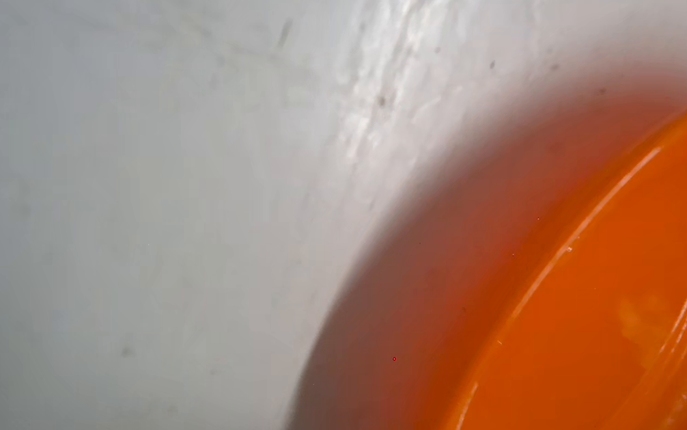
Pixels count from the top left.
<question>What distance separates the spot at column 421, row 57 from the camera? No need to be exact.</question>
<answer>roughly 0.07 meters</answer>
<question>Which has the lower depth value, the spot at column 311, row 338 or the spot at column 636, row 336?</question>
<answer>the spot at column 311, row 338</answer>
<question>In three-dimensional space, how far apart are the spot at column 69, row 383 and the spot at column 311, row 338? No need to be exact.</question>
<answer>roughly 0.03 meters</answer>
<question>Depth estimate for the spot at column 528, row 84, please. No need to be exact.</question>
<answer>roughly 0.08 meters</answer>
<question>Given 0.03 meters, is the spot at column 63, row 348 nearer the camera than that? Reply YES or NO.</question>
<answer>NO</answer>
<question>distance camera the spot at column 69, row 383
No need to be exact.</question>
<answer>roughly 0.07 meters</answer>
<question>How far does the spot at column 313, row 52 lie from the point of view of this shot? No need to be exact.</question>
<answer>roughly 0.06 meters</answer>
